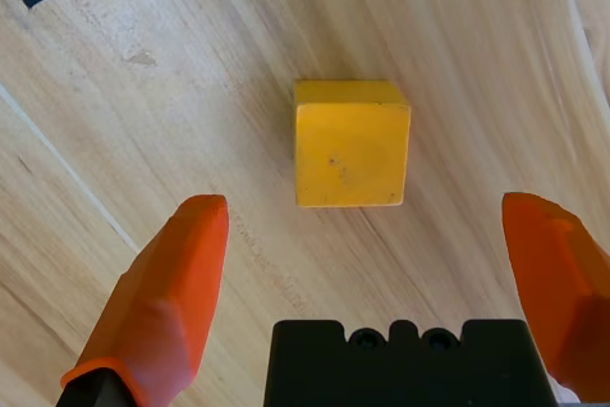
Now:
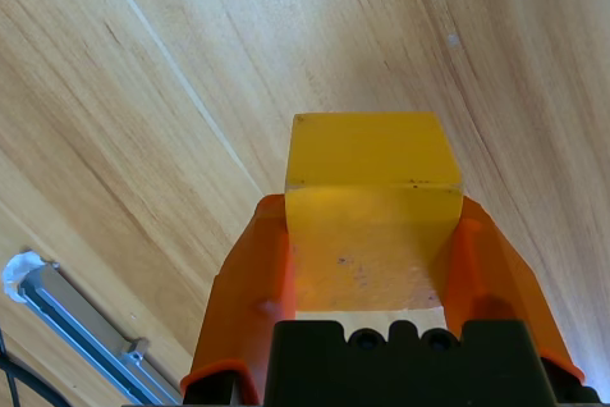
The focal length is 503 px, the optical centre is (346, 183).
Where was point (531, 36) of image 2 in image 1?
hidden
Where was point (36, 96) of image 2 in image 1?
out of view
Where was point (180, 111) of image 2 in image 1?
[94, 228]
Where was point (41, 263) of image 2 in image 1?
out of view
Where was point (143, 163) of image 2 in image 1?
[60, 278]
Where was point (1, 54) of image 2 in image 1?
out of view
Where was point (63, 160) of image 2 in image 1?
out of view
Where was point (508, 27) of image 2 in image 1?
hidden
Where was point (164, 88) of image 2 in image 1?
[77, 209]
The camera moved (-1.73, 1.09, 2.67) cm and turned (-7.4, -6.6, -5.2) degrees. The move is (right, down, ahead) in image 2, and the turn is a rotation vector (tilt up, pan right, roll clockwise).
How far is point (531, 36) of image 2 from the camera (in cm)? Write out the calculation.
Match in image 1: hidden, so can't triangulate
Estimated depth ~ 18.7 cm
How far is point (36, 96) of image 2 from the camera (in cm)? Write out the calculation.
Match in image 1: out of view, so can't triangulate
Estimated depth ~ 20.2 cm
